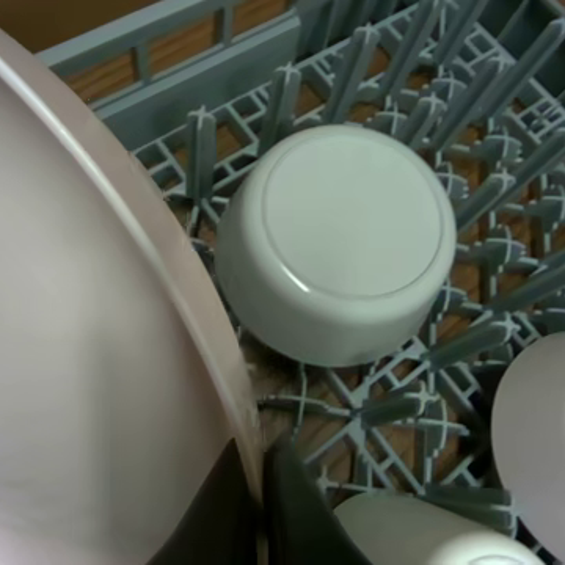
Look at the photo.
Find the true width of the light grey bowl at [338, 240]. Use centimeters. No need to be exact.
10cm.
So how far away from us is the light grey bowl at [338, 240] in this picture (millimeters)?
218mm.
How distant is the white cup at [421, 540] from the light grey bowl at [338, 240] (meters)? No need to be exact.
0.12m.
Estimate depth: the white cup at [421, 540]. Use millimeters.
172mm.
